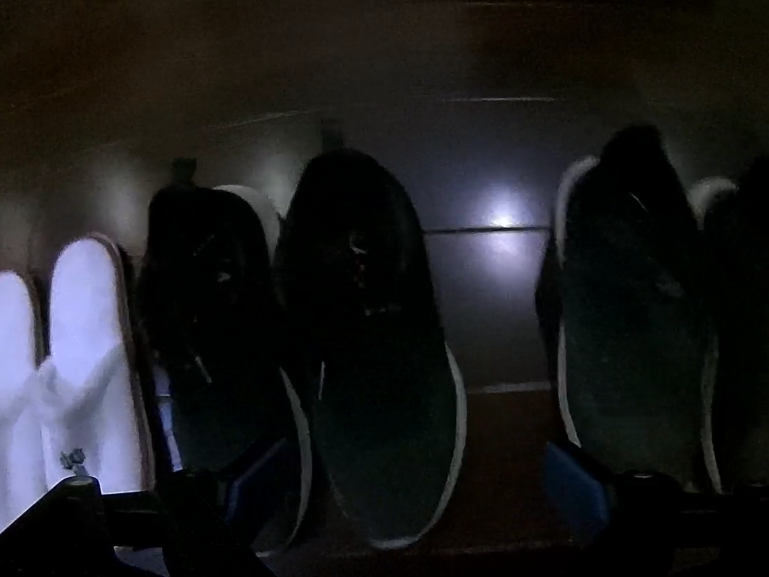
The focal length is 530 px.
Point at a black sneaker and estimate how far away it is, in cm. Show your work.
Pixel: (412, 465)
Endpoints: (329, 152), (417, 540)
Apparent size = √((417 − 329)² + (540 − 152)²) = 398 px
Real size ≈ 27.3 cm
Depth = focal length × real size / apparent size = 530 × 27.3 / 398 = 36.4 cm
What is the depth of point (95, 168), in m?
0.43
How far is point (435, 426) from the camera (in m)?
0.35
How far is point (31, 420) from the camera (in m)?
0.36
